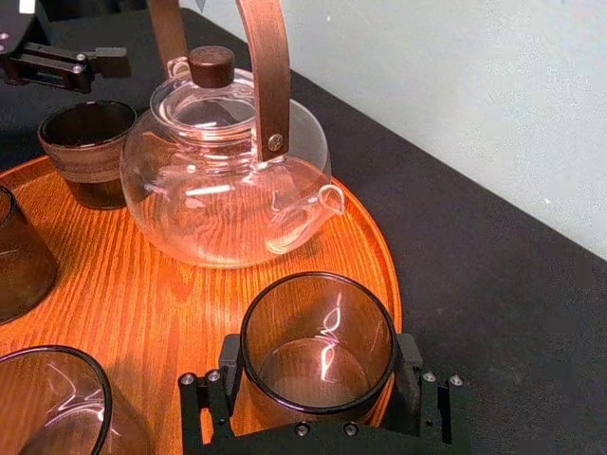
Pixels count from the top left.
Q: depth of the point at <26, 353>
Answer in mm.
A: Approx. 151 millimetres
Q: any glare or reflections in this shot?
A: Yes, bright reflections on the glass
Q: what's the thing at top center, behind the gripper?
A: Clear glass teapot with a brown handle
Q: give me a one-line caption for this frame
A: A gripper holds a tinted glass cup beside a clear glass teapot on a round wooden tray.
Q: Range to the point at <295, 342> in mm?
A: Approx. 204 millimetres
